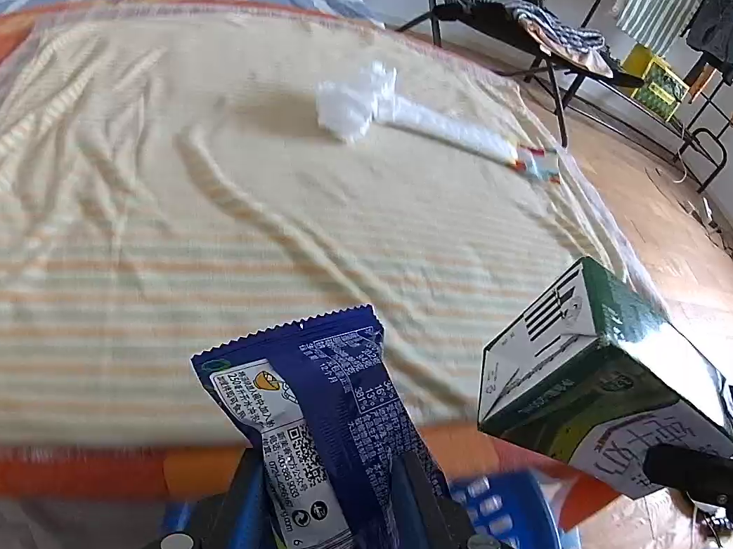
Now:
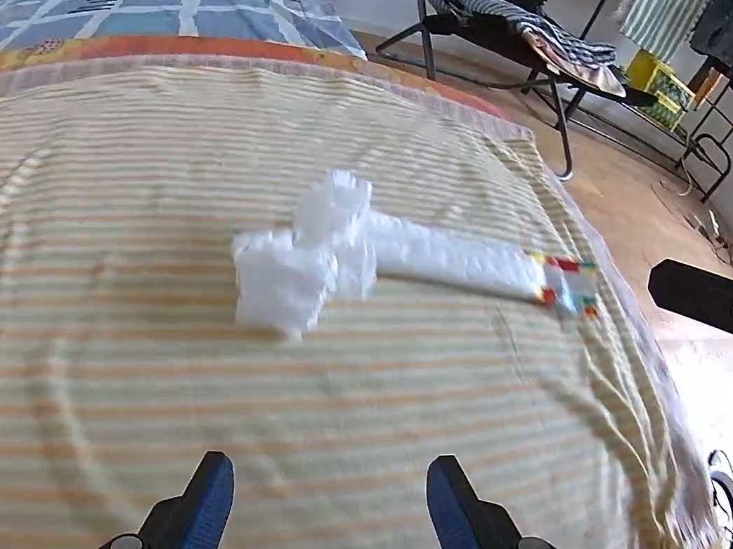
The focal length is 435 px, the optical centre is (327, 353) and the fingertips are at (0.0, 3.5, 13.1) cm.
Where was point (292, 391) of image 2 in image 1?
[351, 166]
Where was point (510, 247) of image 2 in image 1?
[491, 132]
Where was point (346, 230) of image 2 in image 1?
[381, 91]
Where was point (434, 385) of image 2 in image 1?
[442, 186]
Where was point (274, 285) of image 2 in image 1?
[342, 104]
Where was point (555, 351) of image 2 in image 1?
[525, 193]
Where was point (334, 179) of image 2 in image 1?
[372, 68]
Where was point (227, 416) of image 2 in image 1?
[312, 169]
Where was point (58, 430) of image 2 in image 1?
[201, 163]
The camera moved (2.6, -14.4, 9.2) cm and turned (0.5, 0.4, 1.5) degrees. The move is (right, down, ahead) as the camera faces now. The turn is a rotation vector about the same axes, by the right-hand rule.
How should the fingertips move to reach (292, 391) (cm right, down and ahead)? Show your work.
Match in image 1: (351, 166)
Lens distortion: too large to triangulate
Depth ≈ 18.9 cm
Right of the camera = (x - centre x) · depth / focal length = (292 - 327) · 18.9 / 435 = -1.5 cm
Down from the camera = (y - centre y) · depth / focal length = (391 - 353) · 18.9 / 435 = 1.7 cm
Offset = (right, down, depth) - fingertips = (-1.5, 1.7, 18.9) - (0.0, 3.5, 13.1) = (-1.5, -1.8, 5.8) cm
Would the fingertips close on that exact spot? no
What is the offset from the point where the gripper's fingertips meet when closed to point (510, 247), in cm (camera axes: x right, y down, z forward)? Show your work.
Match in image 1: (491, 132)
Lens distortion: too large to triangulate
Depth ≈ 28.2 cm
Right of the camera ≈ 13.0 cm
Down from the camera ≈ -7.5 cm
Offset = (right, down, depth) - fingertips = (13.0, -7.5, 28.2) - (0.0, 3.5, 13.1) = (13.0, -11.0, 15.1) cm
Would the fingertips close on that exact spot? no
